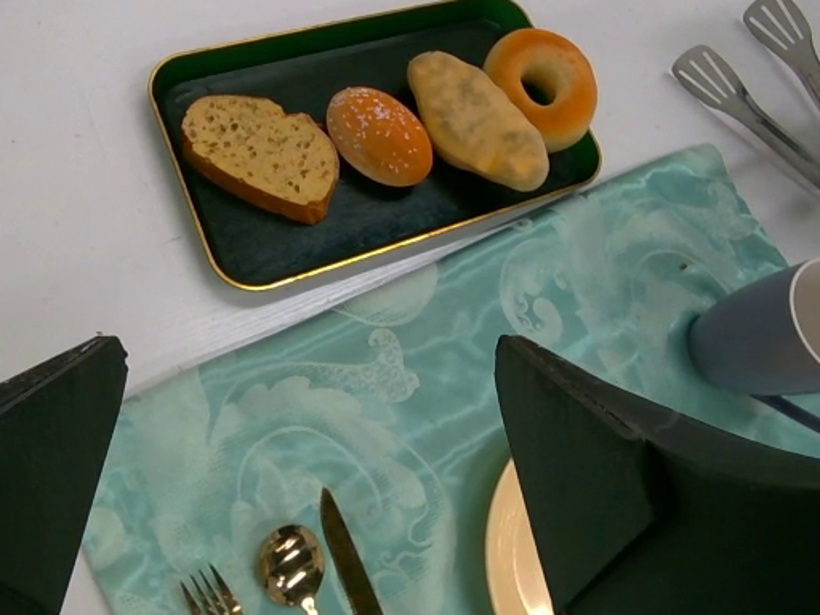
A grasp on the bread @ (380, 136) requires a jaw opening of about 5 centimetres.
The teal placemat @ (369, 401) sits 40 centimetres from the camera.
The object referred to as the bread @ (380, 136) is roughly 8 centimetres long.
